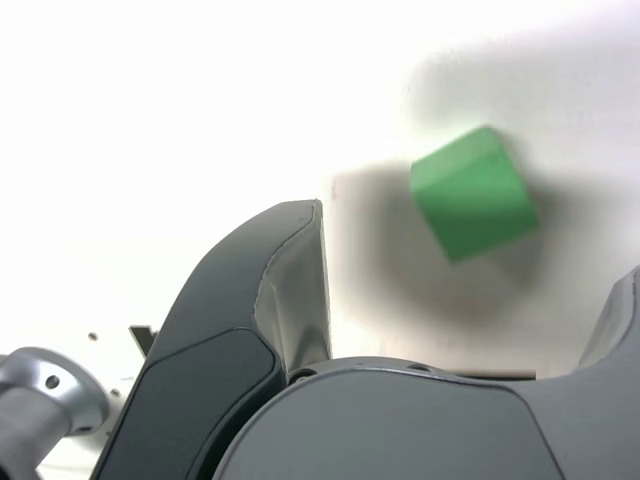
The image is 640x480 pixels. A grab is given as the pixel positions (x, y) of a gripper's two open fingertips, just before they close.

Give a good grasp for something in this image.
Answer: [[408, 213], [534, 152]]

